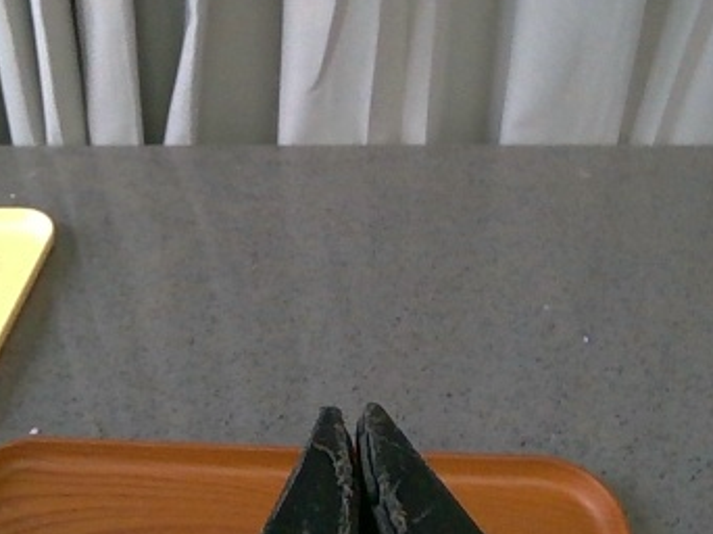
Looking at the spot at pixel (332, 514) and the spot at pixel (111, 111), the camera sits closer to the spot at pixel (332, 514).
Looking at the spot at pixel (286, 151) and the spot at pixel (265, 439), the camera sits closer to the spot at pixel (265, 439).
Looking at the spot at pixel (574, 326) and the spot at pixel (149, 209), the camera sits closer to the spot at pixel (574, 326).
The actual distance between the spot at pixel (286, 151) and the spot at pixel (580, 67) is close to twenty-four centimetres.
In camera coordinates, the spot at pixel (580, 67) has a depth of sixty-four centimetres.
